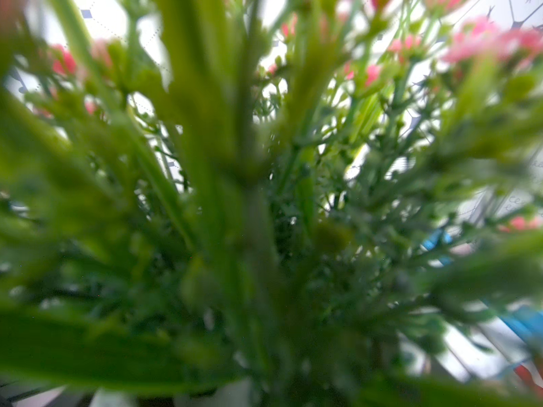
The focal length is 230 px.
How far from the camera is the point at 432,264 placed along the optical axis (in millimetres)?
70

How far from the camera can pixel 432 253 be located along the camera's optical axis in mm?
68

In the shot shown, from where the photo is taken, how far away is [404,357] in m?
0.062

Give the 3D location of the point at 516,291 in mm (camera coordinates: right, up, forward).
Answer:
(56, -19, 55)

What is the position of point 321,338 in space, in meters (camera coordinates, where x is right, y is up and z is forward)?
(0.017, -0.043, 0.079)

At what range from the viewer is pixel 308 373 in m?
0.064

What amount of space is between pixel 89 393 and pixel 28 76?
0.072 meters

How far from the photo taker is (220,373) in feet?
0.232

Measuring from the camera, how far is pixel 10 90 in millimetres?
41

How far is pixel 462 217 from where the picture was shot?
85mm

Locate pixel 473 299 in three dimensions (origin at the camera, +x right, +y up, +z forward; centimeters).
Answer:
(4.9, -2.2, 5.8)

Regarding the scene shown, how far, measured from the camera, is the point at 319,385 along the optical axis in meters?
0.079

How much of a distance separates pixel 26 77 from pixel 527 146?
13.1 centimetres

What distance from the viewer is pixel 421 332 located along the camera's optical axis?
0.212 feet
